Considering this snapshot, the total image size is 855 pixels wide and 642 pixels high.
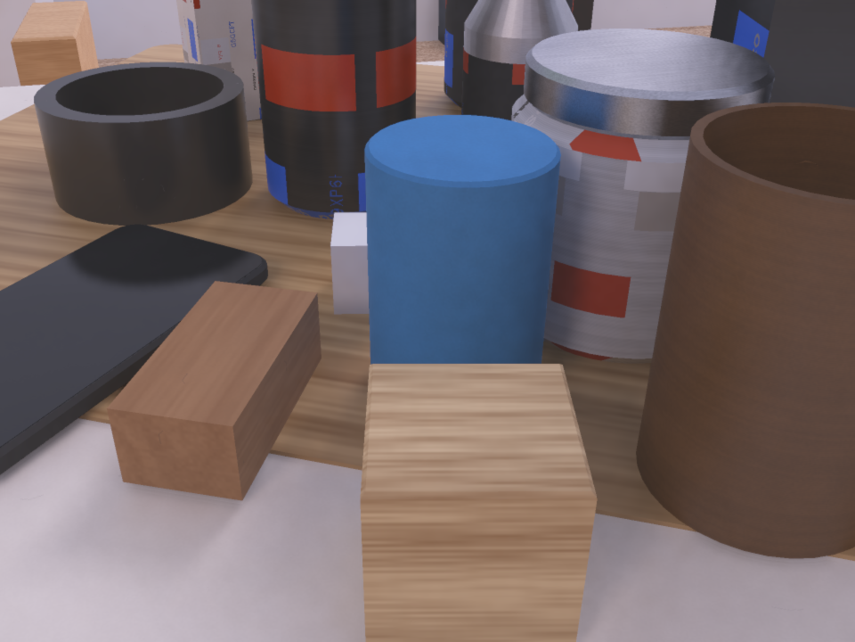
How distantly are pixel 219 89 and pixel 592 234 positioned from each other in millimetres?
235

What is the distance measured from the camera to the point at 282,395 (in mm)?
274

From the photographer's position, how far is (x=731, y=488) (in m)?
0.23

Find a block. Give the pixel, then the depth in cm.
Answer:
(217,390), 25.0 cm

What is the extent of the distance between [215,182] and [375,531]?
0.857 feet

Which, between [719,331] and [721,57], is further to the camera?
[721,57]

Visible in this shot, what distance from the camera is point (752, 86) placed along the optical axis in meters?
0.27

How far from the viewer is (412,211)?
0.789ft

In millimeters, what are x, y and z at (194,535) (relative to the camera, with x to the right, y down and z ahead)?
(-63, 58, 241)

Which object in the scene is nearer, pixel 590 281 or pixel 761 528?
pixel 761 528

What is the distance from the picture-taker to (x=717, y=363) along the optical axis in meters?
0.22

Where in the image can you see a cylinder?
[460, 240]

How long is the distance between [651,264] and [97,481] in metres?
0.18

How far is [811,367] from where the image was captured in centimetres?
20.4

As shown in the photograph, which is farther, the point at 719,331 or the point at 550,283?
the point at 550,283

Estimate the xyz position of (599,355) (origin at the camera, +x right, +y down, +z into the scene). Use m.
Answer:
(0.059, 0.012, 0.304)

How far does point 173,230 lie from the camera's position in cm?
39.8

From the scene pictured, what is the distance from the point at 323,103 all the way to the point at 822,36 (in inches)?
7.60

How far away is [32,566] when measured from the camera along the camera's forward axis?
0.23 m
